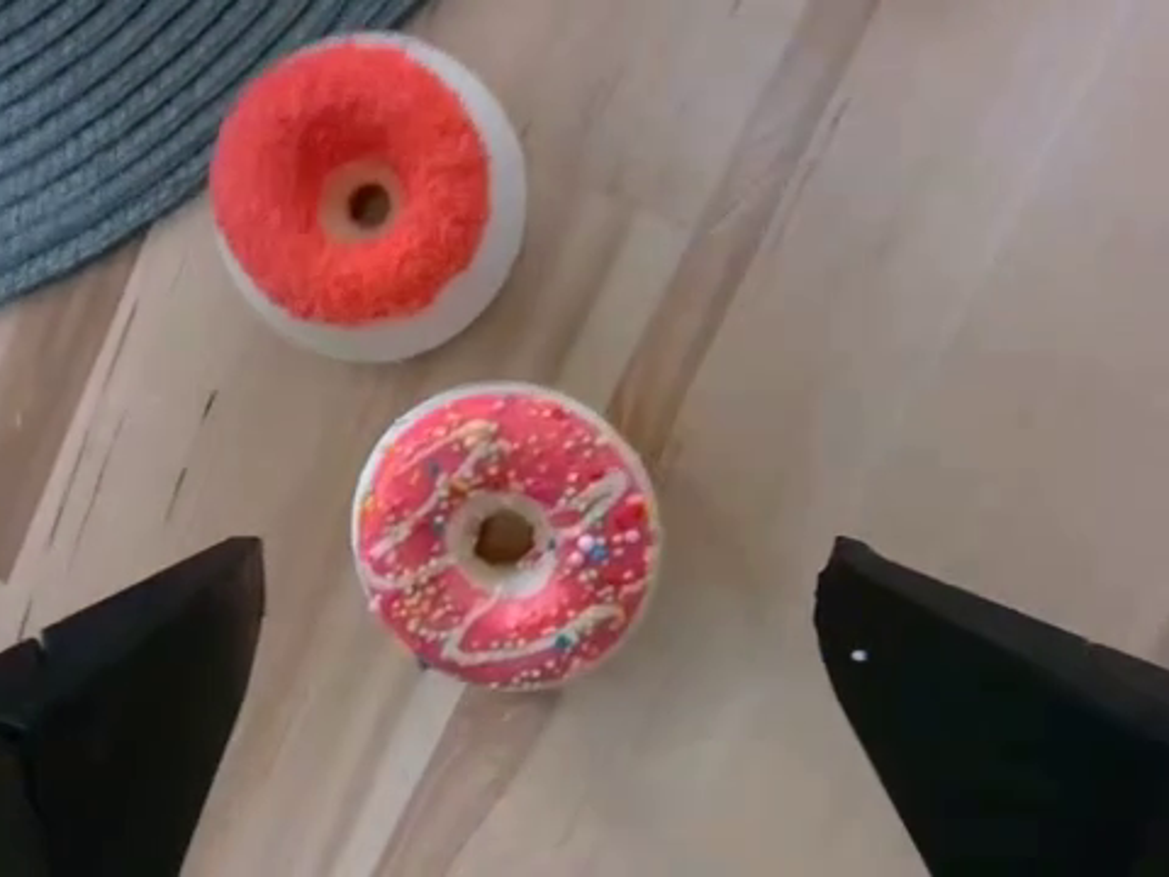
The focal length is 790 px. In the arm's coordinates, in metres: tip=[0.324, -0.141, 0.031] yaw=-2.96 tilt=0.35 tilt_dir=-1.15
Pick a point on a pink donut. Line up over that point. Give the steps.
Pink donut: at (507, 532)
Spot straight below the gripper: (551, 569)
Gap right in the image ≈ -0.007 m
Gap up in the image ≈ 0.004 m
Image right, in the arm's axes = (cos(yaw), sin(yaw)) = (cos(-2.96), sin(-2.96)) = (-0.984, -0.181)
Image up, in the arm's axes = (-sin(yaw), cos(yaw)) = (0.181, -0.984)
Move = gap right × image right + gap up × image up = -0.007 × (-0.984, -0.181) + 0.004 × (0.181, -0.984) = (0.008, -0.003) m
Target = tip + move = (0.324, -0.141) + (0.008, -0.003) = (0.332, -0.144) m
Distance to move = √(0.008² + (-0.003)²) = 0.009 m
Already lined up (within 0.02 m)? 0.009 < 0.02, so yes
